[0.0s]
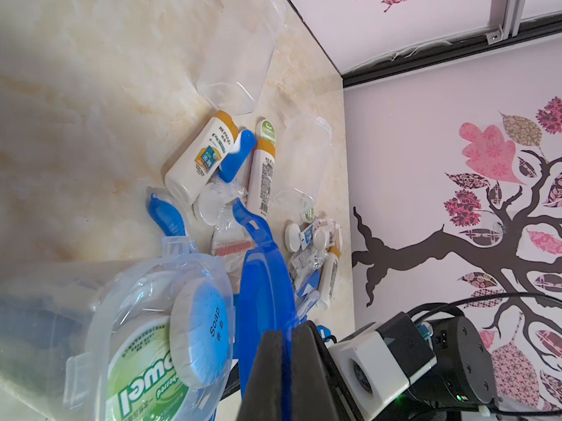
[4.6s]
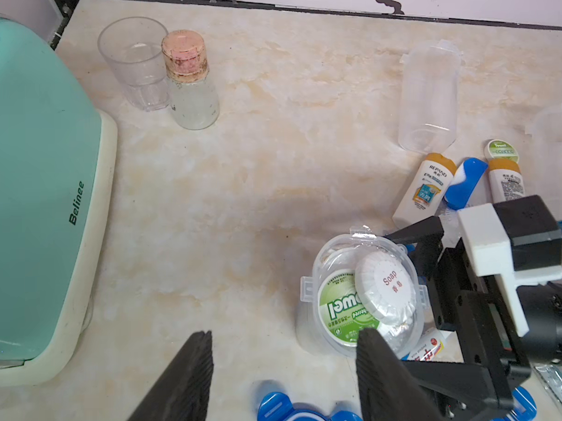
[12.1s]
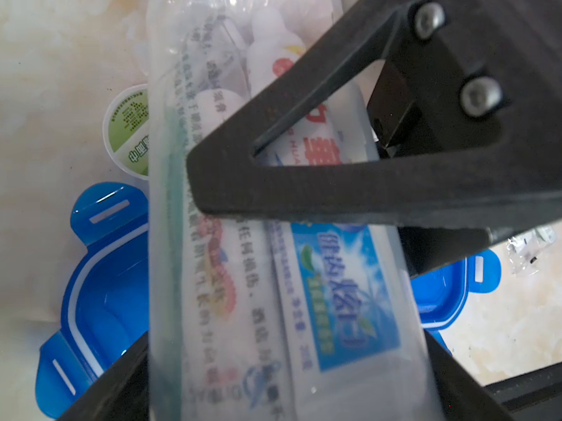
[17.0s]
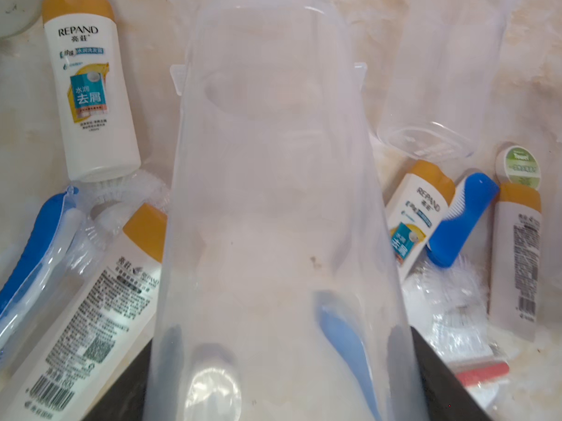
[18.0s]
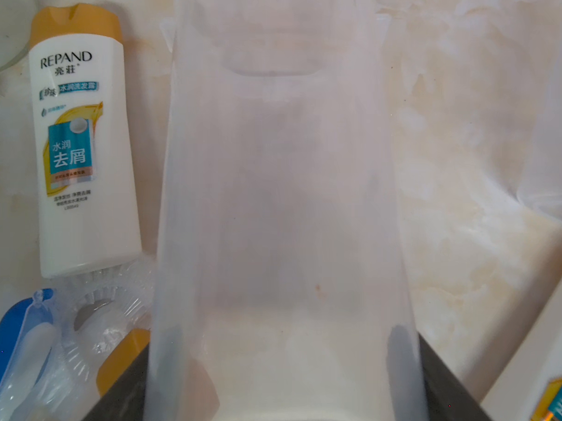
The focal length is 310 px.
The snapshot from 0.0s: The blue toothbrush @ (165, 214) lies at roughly 29.4 cm from the camera.
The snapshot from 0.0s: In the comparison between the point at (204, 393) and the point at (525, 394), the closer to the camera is the point at (204, 393).
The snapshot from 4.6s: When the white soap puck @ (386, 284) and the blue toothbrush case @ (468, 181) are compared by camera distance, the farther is the blue toothbrush case.
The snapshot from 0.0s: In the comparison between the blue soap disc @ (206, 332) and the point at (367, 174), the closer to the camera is the blue soap disc @ (206, 332).
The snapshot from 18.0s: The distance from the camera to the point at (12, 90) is 15.4 cm.
